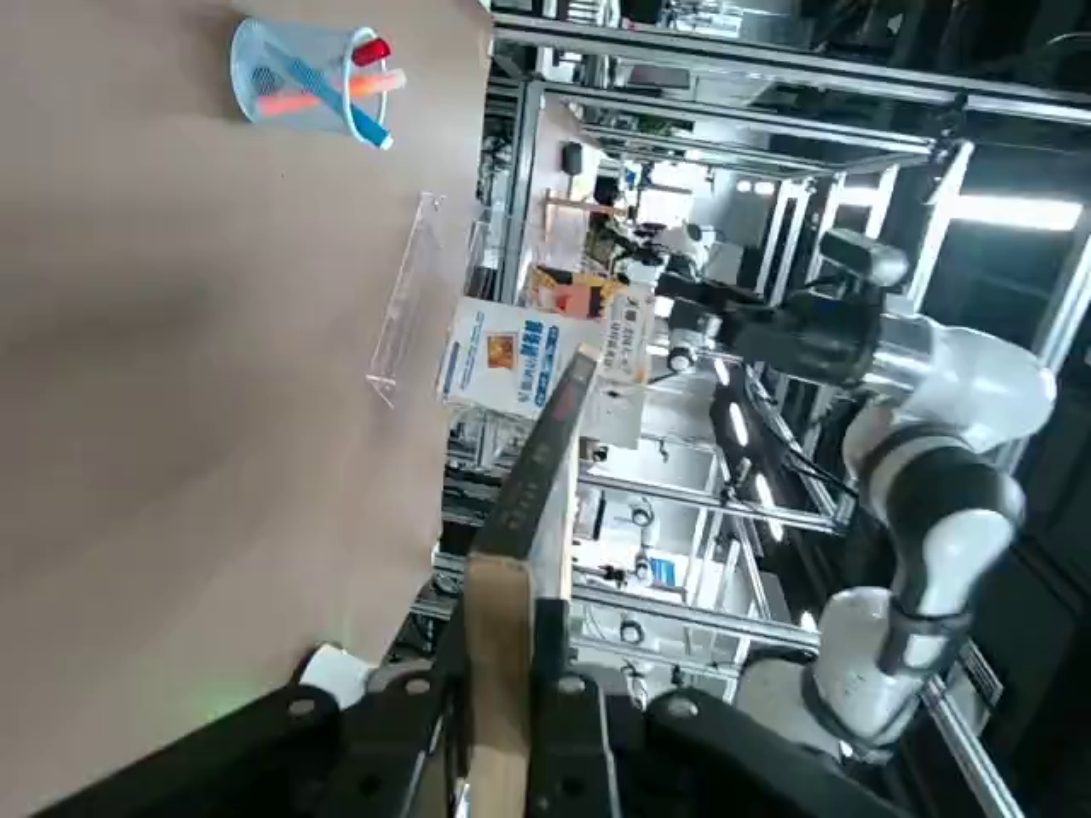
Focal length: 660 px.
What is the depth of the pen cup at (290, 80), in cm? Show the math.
Physical size ≈ 12.5 cm
Edge pixels: (230, 76), (386, 88)
Apparent size = √((386 − 230)² + (88 − 76)²) = 156 px
Distance = focal length × physical size ÷ apparent size = 660 × 12.5 ÷ 156 = 52.9 cm
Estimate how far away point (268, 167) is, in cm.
60.6
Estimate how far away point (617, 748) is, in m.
0.10
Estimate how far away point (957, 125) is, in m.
1.12
